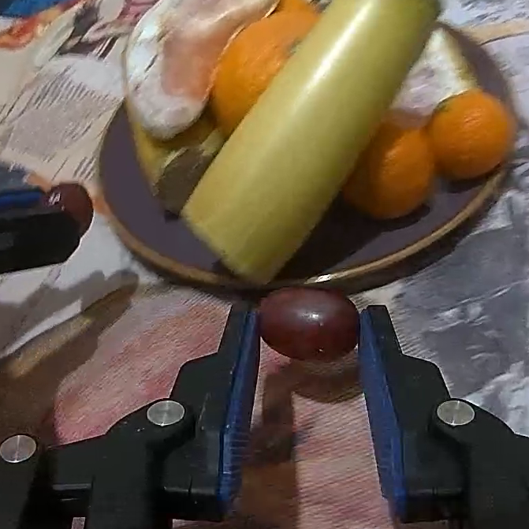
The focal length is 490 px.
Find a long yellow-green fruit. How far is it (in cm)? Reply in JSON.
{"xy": [262, 195], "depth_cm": 13.5}
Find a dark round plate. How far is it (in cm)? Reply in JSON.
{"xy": [350, 247], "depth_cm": 16.6}
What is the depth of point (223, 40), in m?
0.202
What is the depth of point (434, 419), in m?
0.077
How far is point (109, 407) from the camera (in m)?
0.138
